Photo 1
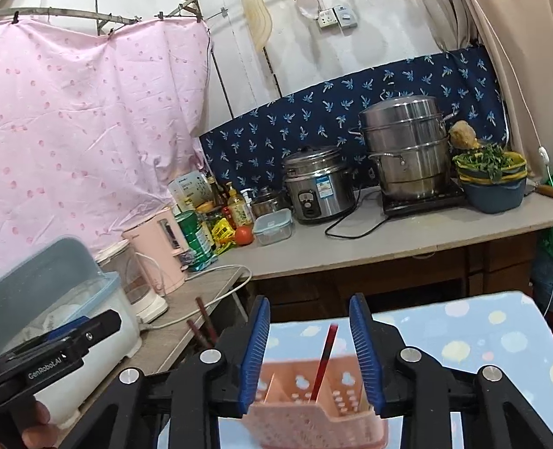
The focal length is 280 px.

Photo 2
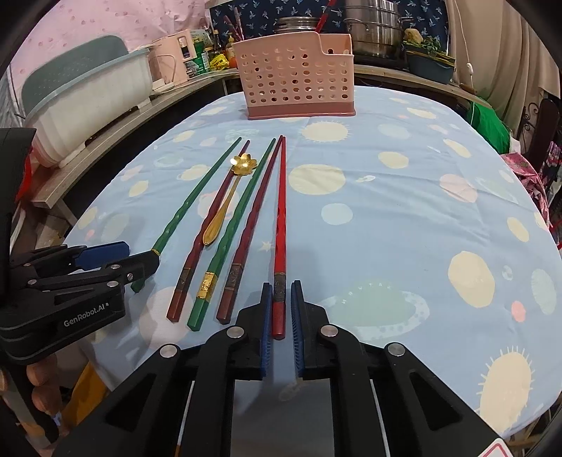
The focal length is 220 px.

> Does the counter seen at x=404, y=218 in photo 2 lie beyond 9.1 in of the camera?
No.
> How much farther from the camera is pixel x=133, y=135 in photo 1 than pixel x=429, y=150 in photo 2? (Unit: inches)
31.4
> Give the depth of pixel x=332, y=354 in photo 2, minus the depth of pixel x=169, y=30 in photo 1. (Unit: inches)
-38.7
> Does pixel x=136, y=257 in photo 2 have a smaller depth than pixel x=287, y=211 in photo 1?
Yes.
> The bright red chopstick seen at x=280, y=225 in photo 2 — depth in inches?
6.4
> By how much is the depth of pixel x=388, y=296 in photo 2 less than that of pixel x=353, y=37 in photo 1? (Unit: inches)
36.8
